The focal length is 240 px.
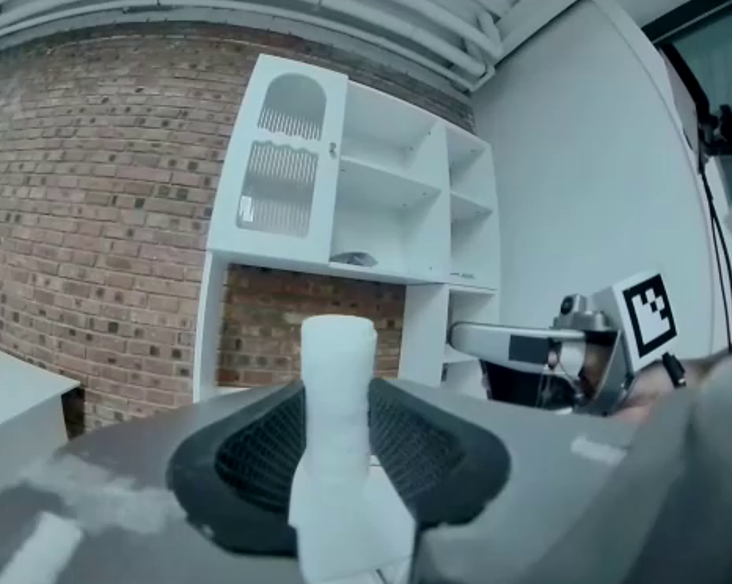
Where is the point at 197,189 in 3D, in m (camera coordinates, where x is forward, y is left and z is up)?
(0.662, 0.600, 0.358)

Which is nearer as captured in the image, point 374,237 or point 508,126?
point 374,237

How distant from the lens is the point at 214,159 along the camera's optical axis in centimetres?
67.9

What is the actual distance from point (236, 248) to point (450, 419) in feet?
1.738

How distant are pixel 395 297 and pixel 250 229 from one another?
0.677 m

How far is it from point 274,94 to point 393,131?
51.4 cm

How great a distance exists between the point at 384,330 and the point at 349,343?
0.911 m

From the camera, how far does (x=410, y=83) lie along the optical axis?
1061 mm

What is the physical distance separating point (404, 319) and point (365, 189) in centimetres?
51.7

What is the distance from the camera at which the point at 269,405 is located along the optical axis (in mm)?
83

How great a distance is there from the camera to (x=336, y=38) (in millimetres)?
829

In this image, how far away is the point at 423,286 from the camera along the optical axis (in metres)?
0.858

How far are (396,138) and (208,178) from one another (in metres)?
0.778

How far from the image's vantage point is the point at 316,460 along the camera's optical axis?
0.111 meters

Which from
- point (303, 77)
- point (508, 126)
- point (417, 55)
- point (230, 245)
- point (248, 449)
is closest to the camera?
point (248, 449)

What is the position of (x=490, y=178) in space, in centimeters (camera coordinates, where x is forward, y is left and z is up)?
(86.8, -52.8, 44.9)

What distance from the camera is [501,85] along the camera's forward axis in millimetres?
1040

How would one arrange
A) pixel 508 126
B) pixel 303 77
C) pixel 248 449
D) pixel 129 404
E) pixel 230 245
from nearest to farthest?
pixel 248 449
pixel 230 245
pixel 303 77
pixel 129 404
pixel 508 126

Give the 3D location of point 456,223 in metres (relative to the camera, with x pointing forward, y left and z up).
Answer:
(1.026, -0.414, 0.299)

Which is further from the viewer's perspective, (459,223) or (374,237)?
(459,223)

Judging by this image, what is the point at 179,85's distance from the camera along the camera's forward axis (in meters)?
0.568

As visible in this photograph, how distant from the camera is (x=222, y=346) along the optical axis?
73.1 cm
